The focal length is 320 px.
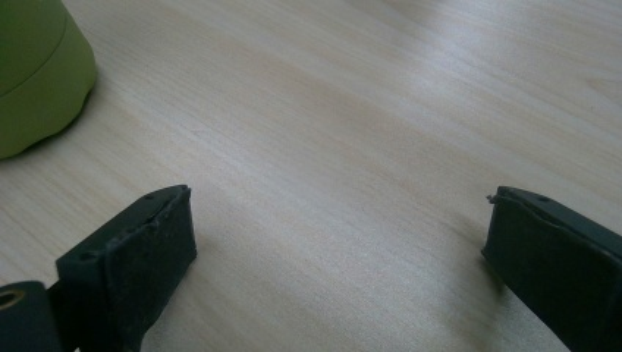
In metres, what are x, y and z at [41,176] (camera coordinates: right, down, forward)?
(-0.094, 0.000, 0.111)

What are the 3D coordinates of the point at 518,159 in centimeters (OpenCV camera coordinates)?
(7.6, -0.6, 11.5)

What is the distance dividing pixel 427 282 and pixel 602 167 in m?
0.080

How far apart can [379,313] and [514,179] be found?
0.067 metres

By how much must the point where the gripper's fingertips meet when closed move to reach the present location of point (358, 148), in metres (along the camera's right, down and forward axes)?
(0.009, -0.016, 0.005)

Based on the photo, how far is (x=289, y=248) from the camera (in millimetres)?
100

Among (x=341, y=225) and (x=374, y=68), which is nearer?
(x=341, y=225)

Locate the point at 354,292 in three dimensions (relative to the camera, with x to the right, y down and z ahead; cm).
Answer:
(1.3, 3.5, 9.4)

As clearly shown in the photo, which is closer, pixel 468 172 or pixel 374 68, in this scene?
pixel 468 172

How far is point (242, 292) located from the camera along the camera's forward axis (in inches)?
3.70

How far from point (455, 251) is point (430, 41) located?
0.095 m

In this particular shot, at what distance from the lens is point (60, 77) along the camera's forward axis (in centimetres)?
10.5

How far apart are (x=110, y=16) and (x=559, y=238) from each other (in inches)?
7.43

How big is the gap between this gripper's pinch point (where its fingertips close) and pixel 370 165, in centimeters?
1.6

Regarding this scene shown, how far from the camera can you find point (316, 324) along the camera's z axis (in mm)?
90

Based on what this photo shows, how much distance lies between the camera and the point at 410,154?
0.116 m

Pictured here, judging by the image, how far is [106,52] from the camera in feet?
0.454

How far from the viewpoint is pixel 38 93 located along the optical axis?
101mm

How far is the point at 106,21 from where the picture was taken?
14.7 centimetres

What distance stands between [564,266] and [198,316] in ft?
0.294

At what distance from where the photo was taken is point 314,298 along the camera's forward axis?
3.68 inches

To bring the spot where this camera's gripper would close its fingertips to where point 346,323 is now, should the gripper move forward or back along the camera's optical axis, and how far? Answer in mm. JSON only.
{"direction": "back", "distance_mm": 22}

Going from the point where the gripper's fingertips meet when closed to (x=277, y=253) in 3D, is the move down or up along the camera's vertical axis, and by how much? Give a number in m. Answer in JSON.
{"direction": "down", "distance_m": 0.018}

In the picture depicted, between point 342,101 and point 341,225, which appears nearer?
point 341,225

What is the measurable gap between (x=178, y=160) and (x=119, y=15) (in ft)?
0.294
